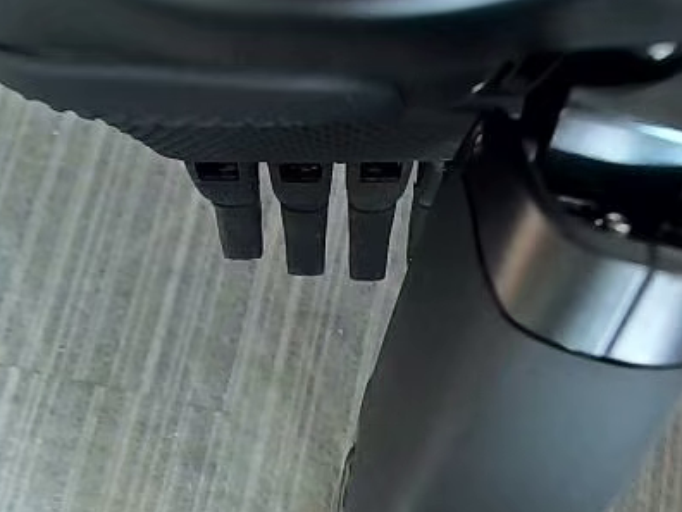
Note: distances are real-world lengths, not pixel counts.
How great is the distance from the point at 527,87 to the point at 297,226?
112mm

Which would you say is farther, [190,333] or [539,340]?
[190,333]

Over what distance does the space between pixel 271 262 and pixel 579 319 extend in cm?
61.4

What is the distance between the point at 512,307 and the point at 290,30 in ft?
0.132

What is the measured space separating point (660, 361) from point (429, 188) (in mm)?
88

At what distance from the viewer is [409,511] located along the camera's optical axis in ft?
0.274

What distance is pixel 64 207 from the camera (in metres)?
0.673

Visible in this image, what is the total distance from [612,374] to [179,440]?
63.2cm

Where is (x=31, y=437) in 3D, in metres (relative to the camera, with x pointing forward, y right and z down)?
(0.613, -0.367, 0.215)

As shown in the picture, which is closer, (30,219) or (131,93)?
(131,93)

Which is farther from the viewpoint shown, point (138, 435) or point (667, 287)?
point (138, 435)

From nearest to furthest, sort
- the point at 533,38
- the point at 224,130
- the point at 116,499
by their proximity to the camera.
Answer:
1. the point at 533,38
2. the point at 224,130
3. the point at 116,499

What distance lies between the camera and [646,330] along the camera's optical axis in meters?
0.061

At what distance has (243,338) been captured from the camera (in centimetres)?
64.3

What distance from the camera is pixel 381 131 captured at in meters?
0.087

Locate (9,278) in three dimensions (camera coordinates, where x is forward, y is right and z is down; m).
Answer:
(0.651, -0.416, 0.029)

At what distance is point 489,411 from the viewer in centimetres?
6.9

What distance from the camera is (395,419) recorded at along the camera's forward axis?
0.083 meters

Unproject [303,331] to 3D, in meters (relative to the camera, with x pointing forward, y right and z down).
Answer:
(0.646, -0.047, 0.095)

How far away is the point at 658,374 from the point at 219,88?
0.064m

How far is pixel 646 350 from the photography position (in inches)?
2.44

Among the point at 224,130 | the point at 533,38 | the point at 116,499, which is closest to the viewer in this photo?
the point at 533,38

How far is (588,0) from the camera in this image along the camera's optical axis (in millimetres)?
51
